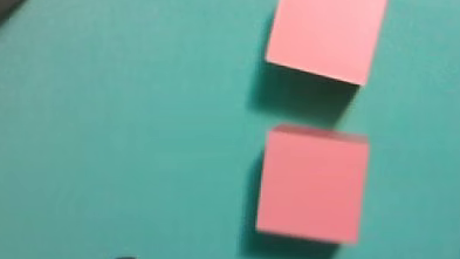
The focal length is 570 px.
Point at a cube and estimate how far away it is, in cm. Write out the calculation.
Position in the image: (330, 8)
Endpoints: (277, 9), (379, 34)
Apparent size = sqrt((379 - 277)**2 + (34 - 9)**2) = 105 px
True size ~ 2.9 cm
Distance from the camera = focal length * true size / apparent size = 570 * 2.9 / 105 = 15.7 cm
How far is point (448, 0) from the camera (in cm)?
18.9
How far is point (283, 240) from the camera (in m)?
0.198
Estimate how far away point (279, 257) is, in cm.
19.9
